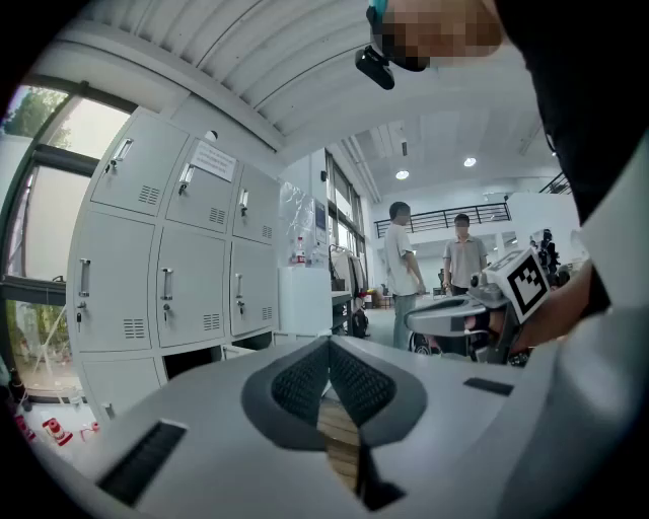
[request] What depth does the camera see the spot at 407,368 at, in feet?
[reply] 0.2 feet.
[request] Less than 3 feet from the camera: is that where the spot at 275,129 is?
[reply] Nope.
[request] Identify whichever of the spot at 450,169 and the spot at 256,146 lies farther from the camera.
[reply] The spot at 450,169.
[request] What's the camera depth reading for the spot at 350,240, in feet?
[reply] 14.7 feet.
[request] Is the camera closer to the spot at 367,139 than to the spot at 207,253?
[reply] Nope.
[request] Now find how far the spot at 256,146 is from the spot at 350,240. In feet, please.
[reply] 11.6 feet.
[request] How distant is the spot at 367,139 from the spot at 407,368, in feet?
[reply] 18.3 feet.
